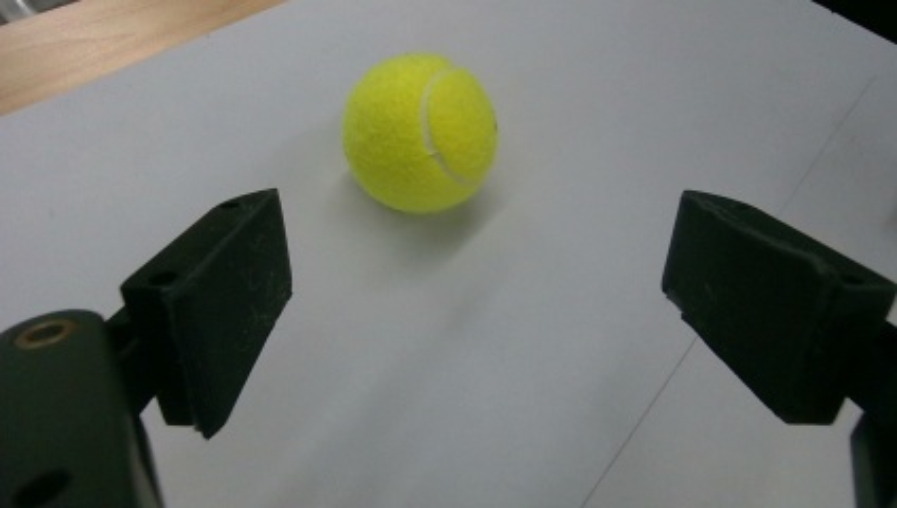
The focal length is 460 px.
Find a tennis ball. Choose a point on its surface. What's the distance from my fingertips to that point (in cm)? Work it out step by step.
Where the fingertips would meet: at (468, 234), depth ≈ 10.8 cm
Tennis ball: at (419, 121), depth ≈ 16.8 cm
Ahead = object depth - fingertip depth = 16.8 - 10.8 = 6.0 cm
Right of the fingertips ≈ -1.5 cm
Down from the fingertips ≈ -4.4 cm
Distance = √(ahead² + right² + down²) = √(6.0² + (-1.5)² + (-4.4)²) = 7.6 cm
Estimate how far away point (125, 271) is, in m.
0.186
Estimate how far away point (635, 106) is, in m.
0.278
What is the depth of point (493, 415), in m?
0.175
